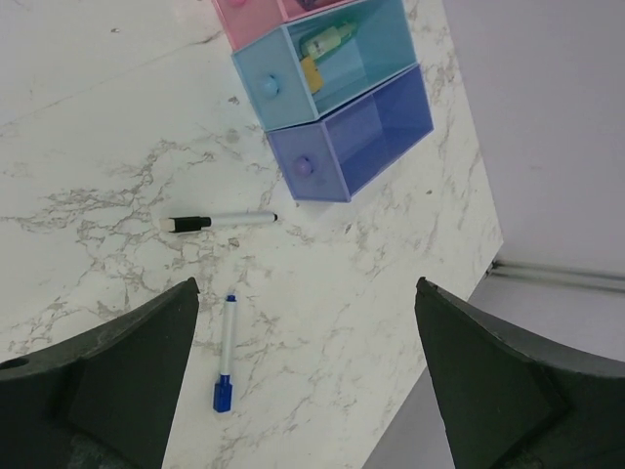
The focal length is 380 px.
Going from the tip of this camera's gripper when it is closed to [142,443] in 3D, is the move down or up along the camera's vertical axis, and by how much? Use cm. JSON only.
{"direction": "down", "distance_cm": 3.3}

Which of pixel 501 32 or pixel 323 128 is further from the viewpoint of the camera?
pixel 501 32

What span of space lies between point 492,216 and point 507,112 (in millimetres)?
192

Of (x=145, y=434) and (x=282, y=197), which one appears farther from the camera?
(x=282, y=197)

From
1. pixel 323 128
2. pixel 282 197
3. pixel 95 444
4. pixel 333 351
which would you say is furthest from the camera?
pixel 333 351

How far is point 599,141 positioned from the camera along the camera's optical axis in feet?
1.738

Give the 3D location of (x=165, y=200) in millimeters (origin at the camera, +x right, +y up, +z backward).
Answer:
(-117, 28, -307)

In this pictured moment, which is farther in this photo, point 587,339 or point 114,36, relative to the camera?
point 587,339

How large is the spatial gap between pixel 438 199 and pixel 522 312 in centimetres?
28.1

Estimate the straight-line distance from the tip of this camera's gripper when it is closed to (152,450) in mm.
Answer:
72

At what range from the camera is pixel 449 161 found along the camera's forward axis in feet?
1.927

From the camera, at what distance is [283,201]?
1.263ft

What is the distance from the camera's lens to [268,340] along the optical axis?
382mm

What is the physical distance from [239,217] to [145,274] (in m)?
0.093

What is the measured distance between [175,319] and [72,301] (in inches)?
7.59

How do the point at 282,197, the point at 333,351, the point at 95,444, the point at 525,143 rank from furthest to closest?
the point at 525,143 > the point at 333,351 > the point at 282,197 > the point at 95,444

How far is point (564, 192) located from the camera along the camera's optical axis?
1.982 feet

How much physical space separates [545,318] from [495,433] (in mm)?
668

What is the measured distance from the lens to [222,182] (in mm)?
339

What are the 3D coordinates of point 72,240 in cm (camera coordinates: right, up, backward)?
(-16.7, -0.4, -26.6)

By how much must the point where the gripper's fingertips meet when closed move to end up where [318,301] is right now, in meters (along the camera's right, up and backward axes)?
(0.011, -0.053, -0.276)

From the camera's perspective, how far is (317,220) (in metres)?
0.416

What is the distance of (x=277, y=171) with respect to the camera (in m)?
0.378

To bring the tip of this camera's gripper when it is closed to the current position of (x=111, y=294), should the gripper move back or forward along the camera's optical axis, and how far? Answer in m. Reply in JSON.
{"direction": "forward", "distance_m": 0.136}

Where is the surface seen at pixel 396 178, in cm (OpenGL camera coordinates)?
(11.4, 7.5, -50.4)

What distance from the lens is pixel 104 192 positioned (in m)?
0.278

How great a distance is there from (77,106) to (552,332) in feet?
2.305
